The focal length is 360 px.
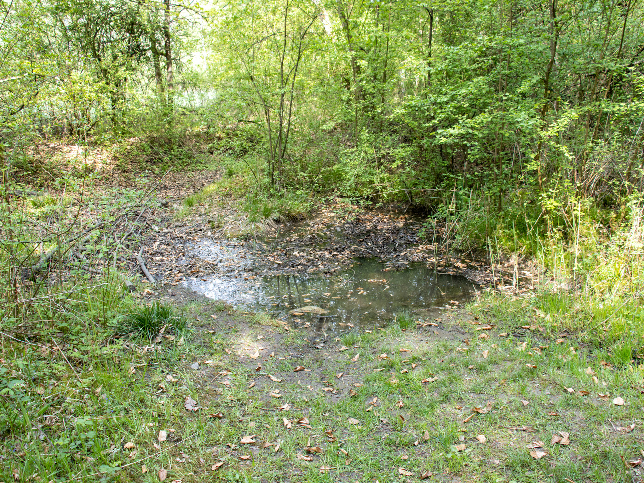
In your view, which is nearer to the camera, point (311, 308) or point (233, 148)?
point (311, 308)

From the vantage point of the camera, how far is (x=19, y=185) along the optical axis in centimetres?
428

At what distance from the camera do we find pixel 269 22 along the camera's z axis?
9.90 m

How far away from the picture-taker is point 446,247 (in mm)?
7226

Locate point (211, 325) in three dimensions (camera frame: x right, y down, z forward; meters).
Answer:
(-1.49, 1.13, 4.90)

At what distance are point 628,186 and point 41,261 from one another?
8.29 meters

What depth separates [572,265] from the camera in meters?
5.32

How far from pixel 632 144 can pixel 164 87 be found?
14264mm

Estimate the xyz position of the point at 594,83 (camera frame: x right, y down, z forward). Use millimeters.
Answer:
(4573, -2655, 6214)

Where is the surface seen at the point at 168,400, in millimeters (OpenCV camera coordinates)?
(-1381, 1429, 3260)

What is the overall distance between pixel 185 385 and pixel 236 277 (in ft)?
10.9

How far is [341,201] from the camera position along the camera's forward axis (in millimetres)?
9520

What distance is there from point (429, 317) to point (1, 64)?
20.5 ft

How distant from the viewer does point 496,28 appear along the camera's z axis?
7.45m

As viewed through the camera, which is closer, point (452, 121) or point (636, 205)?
point (636, 205)

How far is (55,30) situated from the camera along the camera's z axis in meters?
11.4

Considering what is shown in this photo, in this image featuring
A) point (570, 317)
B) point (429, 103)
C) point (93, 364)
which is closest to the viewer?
point (93, 364)

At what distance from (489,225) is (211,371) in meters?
6.18

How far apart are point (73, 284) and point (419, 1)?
815 centimetres

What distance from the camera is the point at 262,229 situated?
29.4ft

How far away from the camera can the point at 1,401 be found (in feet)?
8.56

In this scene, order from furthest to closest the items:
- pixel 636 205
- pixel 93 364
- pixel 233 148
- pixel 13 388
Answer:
pixel 233 148, pixel 636 205, pixel 93 364, pixel 13 388

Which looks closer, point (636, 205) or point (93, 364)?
point (93, 364)
